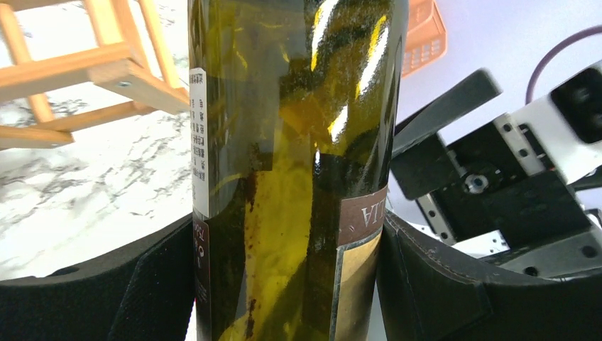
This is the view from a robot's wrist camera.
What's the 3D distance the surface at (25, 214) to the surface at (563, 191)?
In the real scene, the surface at (25, 214) and the surface at (563, 191) are separated by 44.2 centimetres, point to point.
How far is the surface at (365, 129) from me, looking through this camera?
As far as I can tell, the surface at (365, 129) is 8.3 centimetres from the camera.
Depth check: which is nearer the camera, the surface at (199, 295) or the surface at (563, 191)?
Of the surface at (199, 295) and the surface at (563, 191), the lower depth value goes to the surface at (199, 295).
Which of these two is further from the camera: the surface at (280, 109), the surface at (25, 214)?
In terms of distance to the camera, between the surface at (280, 109) and the surface at (25, 214) the larger belongs to the surface at (25, 214).
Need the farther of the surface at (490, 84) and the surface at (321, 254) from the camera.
Of the surface at (490, 84) and the surface at (321, 254), the camera is farther from the surface at (490, 84).
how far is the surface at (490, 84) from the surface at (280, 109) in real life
Between the surface at (280, 109) and the surface at (490, 84), the distance is 18.5 centimetres.
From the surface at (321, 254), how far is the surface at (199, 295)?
The surface at (321, 254) and the surface at (199, 295) are 4.8 centimetres apart.
